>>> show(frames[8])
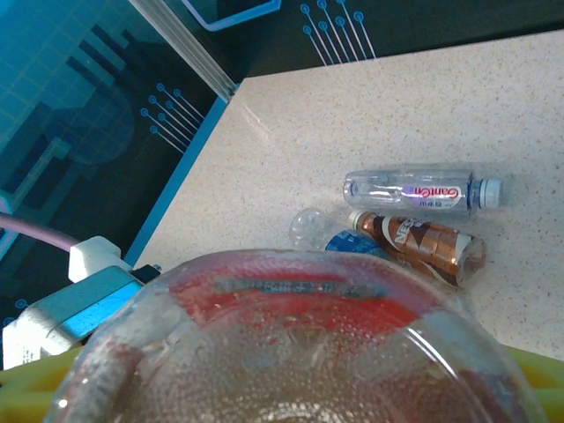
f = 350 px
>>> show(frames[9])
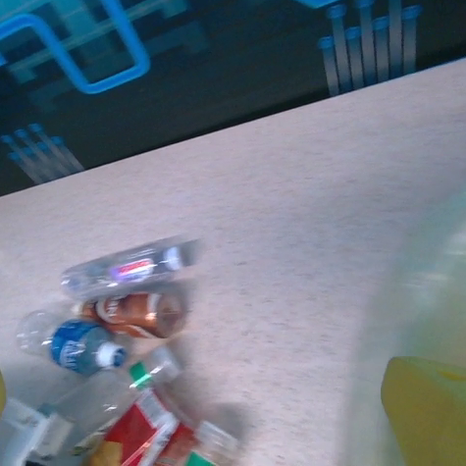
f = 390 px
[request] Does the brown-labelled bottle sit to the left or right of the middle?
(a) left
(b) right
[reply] a
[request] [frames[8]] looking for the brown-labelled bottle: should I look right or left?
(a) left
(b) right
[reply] b
